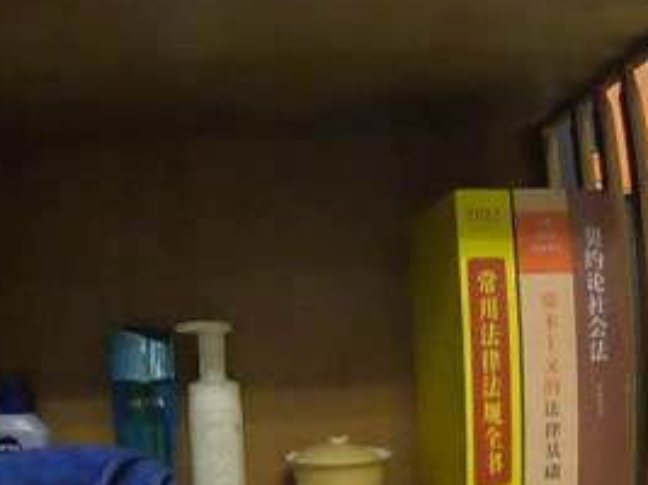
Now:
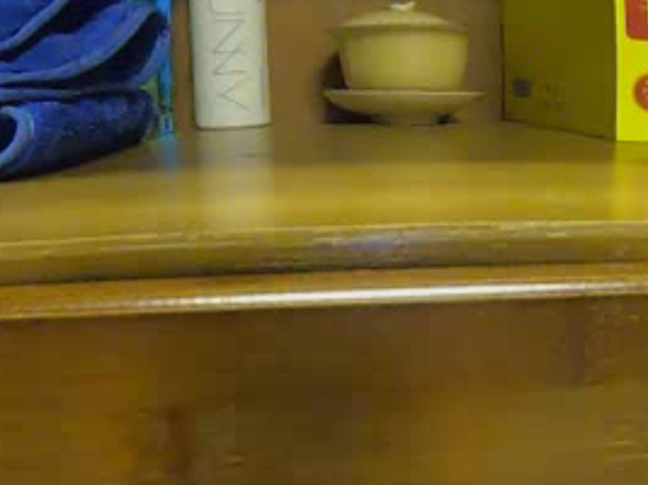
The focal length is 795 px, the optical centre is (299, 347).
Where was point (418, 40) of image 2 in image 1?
[346, 474]
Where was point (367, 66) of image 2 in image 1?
out of view
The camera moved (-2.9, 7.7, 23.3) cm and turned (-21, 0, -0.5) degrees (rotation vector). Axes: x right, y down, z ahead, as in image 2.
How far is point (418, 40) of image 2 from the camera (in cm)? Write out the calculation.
In image 1: (346, 474)
Lens distortion: too large to triangulate
Depth by eye ≈ 43.0 cm
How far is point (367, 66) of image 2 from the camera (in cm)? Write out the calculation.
In image 1: out of view, so can't triangulate
Depth by eye ≈ 44.7 cm
